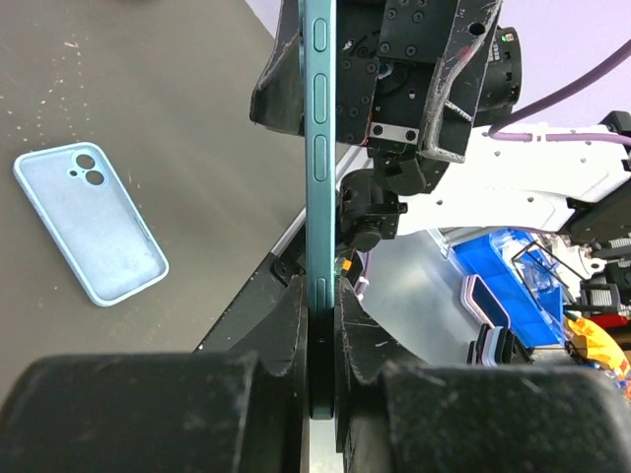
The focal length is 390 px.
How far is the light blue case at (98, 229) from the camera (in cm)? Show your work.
Actual size ≈ 15.3 cm
Opposite edges: (50, 149), (137, 292)
Size in the image = √((137 − 50)² + (292 − 149)²) = 167 px
Depth = focal length × actual size / size in the image = 390 × 15.3 / 167 = 35.7 cm
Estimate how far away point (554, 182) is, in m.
0.375
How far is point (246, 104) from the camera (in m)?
0.555
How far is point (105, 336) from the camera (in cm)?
33.7
